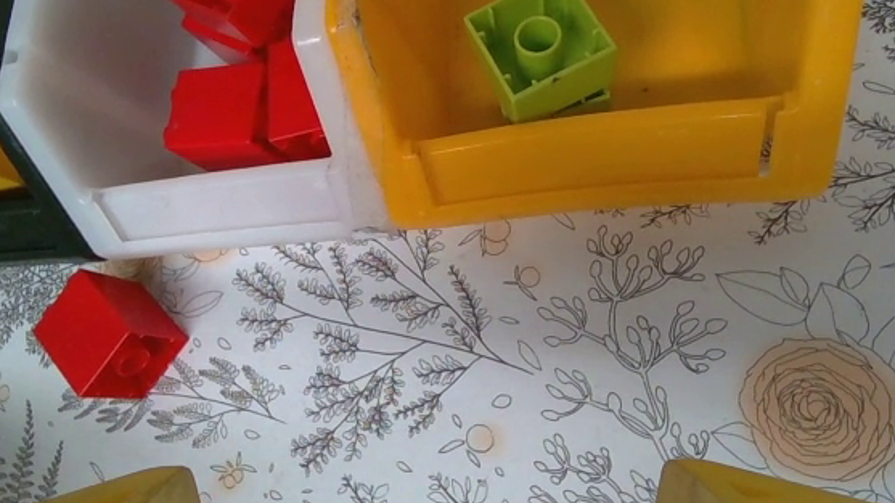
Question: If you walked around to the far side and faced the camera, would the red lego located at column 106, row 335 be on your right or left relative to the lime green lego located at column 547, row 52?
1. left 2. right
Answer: 2

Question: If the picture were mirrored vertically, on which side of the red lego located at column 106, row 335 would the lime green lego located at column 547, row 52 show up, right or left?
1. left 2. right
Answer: 2

